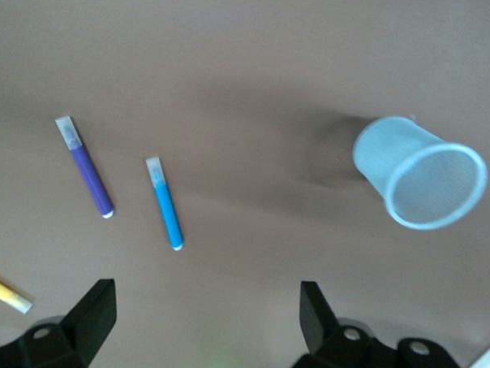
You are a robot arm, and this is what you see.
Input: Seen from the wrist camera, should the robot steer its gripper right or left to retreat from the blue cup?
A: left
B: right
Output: A
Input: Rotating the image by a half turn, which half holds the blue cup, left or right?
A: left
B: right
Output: A
